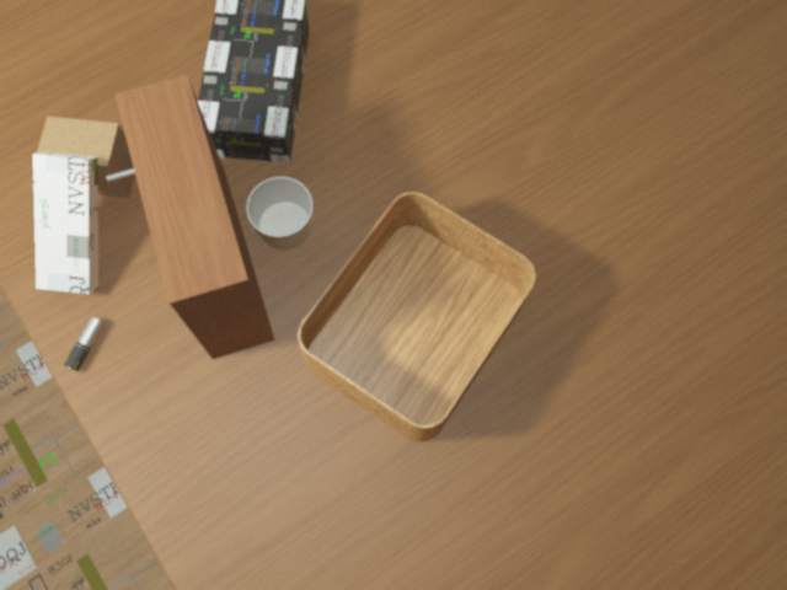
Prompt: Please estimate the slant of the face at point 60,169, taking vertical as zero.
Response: ~55 deg

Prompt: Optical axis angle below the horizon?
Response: ~71 deg

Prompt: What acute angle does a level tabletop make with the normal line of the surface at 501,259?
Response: ~0 deg

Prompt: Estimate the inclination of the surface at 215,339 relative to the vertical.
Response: ~0 deg

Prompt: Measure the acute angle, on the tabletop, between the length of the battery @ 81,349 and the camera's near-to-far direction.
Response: ~22 deg

